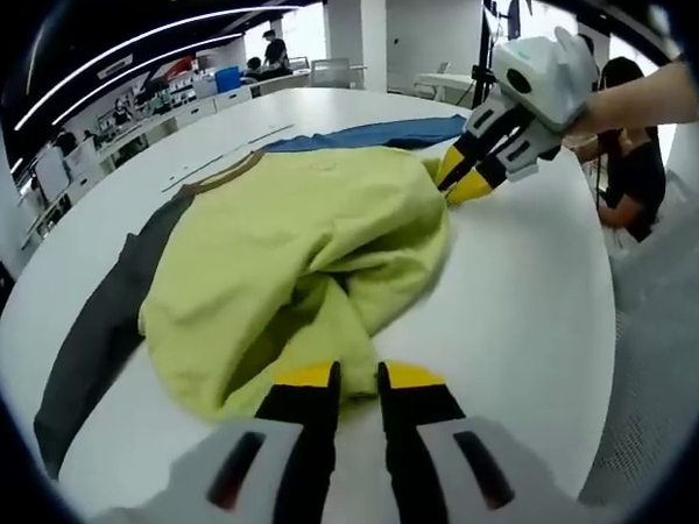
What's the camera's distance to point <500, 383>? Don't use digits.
One hundred six millimetres.
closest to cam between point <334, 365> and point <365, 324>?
Point <334, 365>.
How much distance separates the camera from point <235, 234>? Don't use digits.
One hundred ninety-one millimetres.
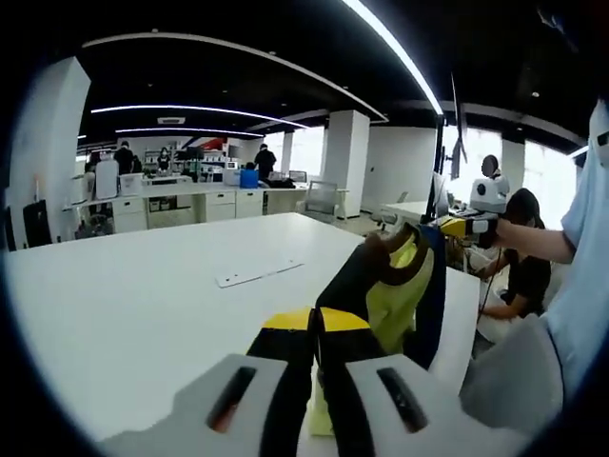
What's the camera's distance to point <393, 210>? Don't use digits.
Two thousand three hundred twenty-three millimetres.
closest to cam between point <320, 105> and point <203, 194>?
Point <203, 194>.
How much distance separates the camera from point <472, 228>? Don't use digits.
Two hundred seventy-one millimetres.
